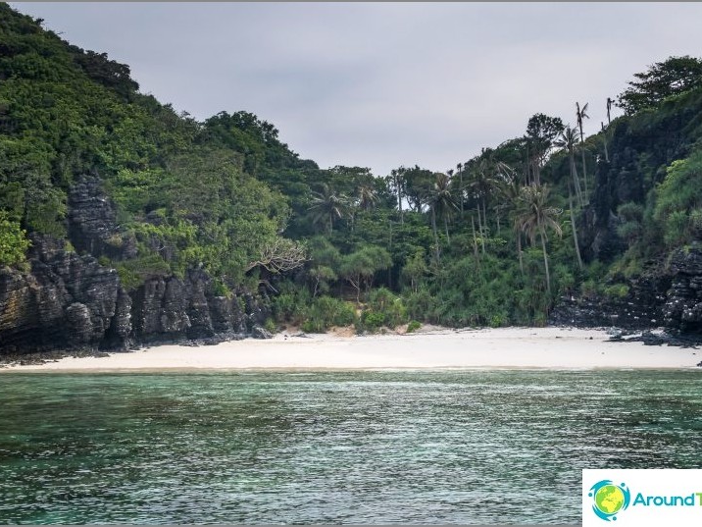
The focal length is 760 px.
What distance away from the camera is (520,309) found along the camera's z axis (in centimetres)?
6000

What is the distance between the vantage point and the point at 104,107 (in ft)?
190

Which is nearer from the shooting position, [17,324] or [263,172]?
[17,324]

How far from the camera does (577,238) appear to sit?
64.0 meters

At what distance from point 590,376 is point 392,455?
1820 centimetres

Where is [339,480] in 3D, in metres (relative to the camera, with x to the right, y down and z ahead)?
(-0.21, 4.11, 14.41)

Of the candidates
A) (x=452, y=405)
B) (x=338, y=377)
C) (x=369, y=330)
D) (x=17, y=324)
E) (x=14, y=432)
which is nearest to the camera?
(x=14, y=432)

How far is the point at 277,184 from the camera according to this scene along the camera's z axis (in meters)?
76.4

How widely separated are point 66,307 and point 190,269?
470 inches

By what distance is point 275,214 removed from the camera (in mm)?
67788

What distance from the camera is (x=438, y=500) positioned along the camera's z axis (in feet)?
42.3

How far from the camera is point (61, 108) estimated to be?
5217cm

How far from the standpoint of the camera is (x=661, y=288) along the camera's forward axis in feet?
156

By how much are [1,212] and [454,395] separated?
27.8 meters

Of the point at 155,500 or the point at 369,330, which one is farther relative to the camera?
the point at 369,330

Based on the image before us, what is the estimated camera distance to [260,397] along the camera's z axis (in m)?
27.0

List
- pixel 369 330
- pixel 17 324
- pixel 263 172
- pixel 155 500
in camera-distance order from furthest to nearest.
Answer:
pixel 263 172 → pixel 369 330 → pixel 17 324 → pixel 155 500

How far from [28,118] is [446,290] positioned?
34.8 meters

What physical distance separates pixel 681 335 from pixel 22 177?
125 feet

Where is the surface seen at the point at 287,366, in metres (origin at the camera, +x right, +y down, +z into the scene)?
(-3.39, 5.52, 40.80)

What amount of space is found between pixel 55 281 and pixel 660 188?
131 ft

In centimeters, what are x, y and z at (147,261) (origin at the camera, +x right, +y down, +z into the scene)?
(-1337, -13, 5024)

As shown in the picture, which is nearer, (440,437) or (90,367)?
(440,437)
